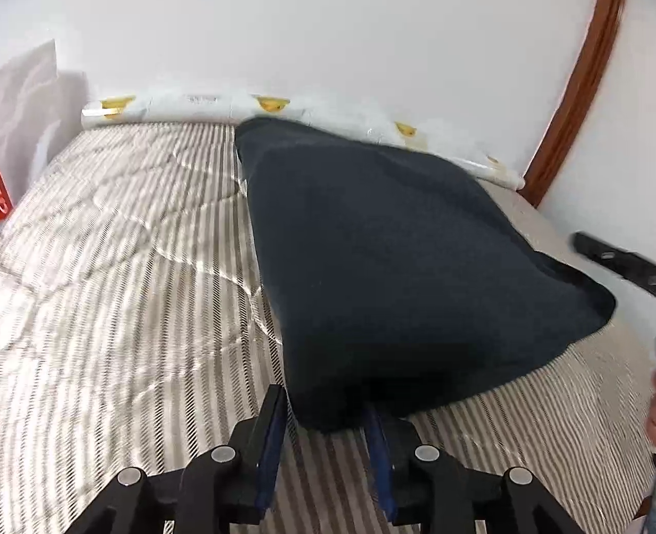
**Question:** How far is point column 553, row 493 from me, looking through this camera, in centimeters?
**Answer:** ~12.8cm

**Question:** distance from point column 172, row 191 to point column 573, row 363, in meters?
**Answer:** ~0.422m

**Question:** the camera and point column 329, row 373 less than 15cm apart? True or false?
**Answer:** true

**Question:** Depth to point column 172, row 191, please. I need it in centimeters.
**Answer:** ~26.3cm

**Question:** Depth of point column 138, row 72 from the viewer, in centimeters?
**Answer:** ~36.4cm

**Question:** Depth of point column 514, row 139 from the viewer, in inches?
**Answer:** ~24.2in

